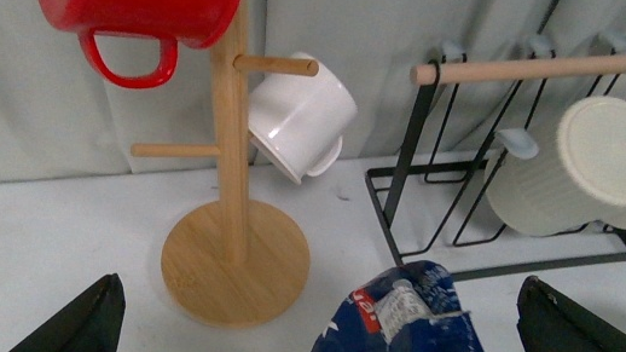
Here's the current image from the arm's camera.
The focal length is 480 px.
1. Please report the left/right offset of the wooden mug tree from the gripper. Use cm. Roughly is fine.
left 4
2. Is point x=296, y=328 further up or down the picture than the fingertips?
down
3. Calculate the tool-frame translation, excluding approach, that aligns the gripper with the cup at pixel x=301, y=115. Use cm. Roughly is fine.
right 1 and down 5
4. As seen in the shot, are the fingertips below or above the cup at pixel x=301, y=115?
below
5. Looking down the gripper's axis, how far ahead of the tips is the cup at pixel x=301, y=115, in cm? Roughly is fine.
22
